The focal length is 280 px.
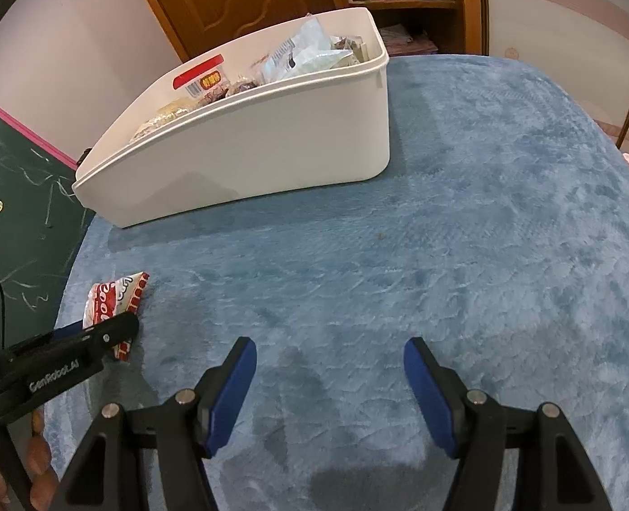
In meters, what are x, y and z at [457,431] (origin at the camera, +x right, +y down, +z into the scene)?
(0.039, 0.049, 0.058)

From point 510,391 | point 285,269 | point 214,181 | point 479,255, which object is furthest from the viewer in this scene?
point 214,181

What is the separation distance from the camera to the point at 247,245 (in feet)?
0.596

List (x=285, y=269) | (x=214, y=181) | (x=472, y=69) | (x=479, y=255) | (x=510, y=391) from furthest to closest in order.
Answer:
(x=472, y=69), (x=214, y=181), (x=285, y=269), (x=479, y=255), (x=510, y=391)

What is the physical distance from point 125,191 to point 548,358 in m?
0.318

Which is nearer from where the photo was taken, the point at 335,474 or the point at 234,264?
the point at 335,474

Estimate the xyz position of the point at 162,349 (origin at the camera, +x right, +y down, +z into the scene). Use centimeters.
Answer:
(-10.4, 6.2, 16.0)

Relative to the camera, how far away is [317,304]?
0.145 metres

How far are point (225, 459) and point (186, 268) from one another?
5.26 inches

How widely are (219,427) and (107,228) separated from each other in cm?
32.6

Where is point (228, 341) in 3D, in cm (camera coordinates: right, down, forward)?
(-5.1, 4.9, 14.9)

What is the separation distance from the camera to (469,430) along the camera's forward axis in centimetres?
5.8

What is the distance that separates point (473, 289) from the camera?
0.124m

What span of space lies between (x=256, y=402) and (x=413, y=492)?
9.1cm

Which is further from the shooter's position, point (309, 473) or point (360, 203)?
point (360, 203)

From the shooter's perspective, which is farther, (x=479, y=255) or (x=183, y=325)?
(x=183, y=325)

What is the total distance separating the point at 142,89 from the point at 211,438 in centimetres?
138.5

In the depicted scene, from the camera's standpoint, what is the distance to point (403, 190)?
16.8cm

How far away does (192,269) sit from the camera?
18.7 centimetres

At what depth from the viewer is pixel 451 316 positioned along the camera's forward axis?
12.1 cm

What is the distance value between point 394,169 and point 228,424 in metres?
0.177

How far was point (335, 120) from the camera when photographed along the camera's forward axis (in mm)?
136

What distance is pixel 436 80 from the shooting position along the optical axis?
9.29 inches
